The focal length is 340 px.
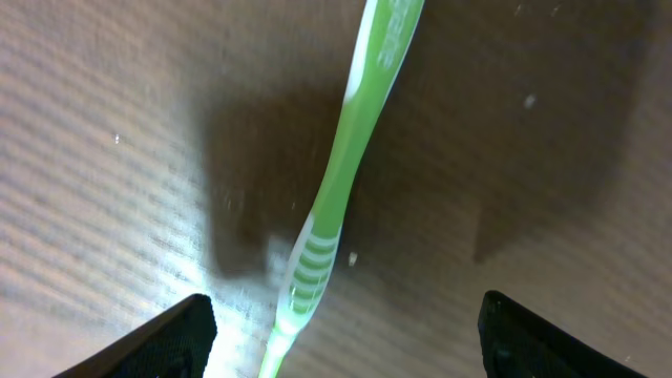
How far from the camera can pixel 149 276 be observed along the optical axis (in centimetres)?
10.8

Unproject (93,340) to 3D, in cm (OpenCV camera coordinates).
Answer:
(-8.3, 5.1, 11.5)

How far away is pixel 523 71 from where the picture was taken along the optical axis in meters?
0.091

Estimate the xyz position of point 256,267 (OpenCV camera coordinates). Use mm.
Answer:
(-26, 24, 107)

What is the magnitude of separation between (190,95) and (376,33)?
5.2 centimetres

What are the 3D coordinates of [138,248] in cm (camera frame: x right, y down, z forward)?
(-6.2, 1.8, 10.5)

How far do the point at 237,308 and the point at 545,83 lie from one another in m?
0.114

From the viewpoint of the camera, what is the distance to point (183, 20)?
8.7 cm

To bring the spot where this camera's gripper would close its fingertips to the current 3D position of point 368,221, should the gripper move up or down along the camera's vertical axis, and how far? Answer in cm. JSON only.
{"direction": "up", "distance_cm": 2.4}

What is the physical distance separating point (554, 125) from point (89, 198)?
5.38 inches

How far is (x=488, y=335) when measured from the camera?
7.6cm

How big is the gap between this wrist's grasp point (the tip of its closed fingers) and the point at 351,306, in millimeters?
18

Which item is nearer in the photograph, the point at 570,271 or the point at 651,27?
the point at 651,27

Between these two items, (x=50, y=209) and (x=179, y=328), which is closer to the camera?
(x=179, y=328)

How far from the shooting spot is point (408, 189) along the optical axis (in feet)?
0.329

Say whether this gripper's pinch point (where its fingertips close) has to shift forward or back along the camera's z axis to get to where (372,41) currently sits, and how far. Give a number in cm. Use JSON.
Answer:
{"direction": "back", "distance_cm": 1.7}

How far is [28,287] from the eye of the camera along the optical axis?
10.9cm

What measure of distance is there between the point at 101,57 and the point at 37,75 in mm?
18

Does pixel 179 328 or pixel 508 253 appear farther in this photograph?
pixel 508 253

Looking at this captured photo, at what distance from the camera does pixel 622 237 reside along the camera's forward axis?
0.346ft

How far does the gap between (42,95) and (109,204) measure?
0.111 ft

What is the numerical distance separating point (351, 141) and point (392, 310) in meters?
0.060

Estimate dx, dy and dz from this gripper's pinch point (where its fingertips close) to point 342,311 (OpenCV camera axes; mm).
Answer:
(2, 6, 17)

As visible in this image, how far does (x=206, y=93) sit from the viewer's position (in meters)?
0.092

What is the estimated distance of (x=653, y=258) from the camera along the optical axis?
0.353 feet
